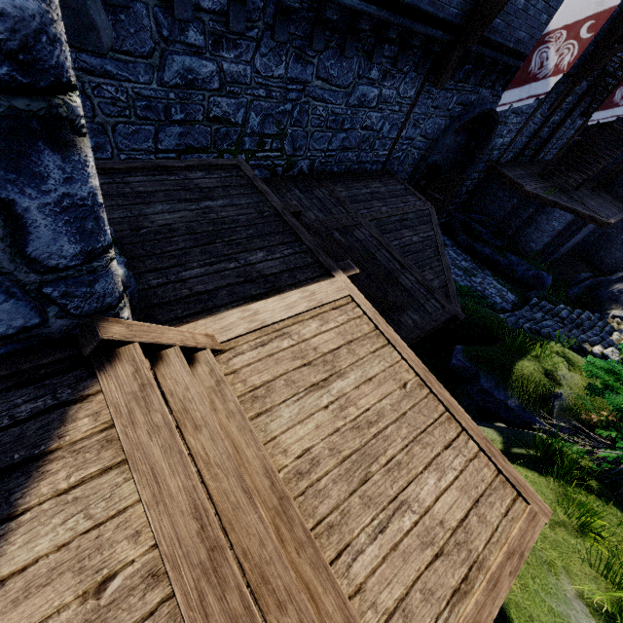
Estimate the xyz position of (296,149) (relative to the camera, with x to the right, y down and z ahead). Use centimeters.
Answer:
(-43, -467, 898)

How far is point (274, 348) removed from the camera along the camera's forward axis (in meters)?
3.10

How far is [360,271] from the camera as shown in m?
5.64

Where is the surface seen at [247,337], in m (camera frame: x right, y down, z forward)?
(-0.63, 0.26, 3.09)

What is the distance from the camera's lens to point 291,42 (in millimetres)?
6785

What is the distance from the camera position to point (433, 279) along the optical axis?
840 cm

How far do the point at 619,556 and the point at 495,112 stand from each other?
15211 millimetres

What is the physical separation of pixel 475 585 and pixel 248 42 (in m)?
8.86

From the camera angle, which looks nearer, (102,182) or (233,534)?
(233,534)

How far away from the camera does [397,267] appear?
8.23m

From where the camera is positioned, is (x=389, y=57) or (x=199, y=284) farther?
(x=389, y=57)

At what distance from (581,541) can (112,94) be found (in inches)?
413

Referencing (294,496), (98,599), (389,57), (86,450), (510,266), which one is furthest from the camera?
(510,266)

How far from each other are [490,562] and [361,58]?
33.3 ft

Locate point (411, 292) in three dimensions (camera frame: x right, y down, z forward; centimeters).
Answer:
(247, -47, 773)

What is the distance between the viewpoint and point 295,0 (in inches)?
234

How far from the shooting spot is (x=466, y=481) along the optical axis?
111 inches

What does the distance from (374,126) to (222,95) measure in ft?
17.3

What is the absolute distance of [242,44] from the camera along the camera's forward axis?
20.6 ft

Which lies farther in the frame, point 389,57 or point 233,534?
point 389,57

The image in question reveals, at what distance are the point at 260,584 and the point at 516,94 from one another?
1154 cm

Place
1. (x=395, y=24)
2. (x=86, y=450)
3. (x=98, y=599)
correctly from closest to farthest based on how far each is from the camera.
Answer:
(x=98, y=599) < (x=86, y=450) < (x=395, y=24)

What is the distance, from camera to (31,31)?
102cm
